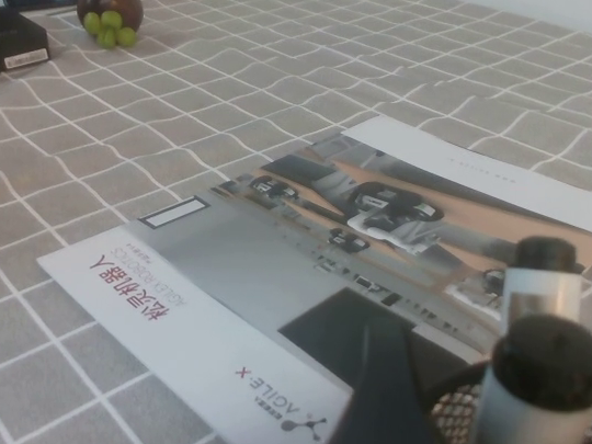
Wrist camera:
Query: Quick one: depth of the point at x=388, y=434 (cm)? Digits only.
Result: 7.5
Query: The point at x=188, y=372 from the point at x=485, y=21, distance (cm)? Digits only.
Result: 60.8
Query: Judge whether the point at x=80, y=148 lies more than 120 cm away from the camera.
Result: No.
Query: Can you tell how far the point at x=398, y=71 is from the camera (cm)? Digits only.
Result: 62.7
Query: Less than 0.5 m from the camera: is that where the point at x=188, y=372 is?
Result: Yes.
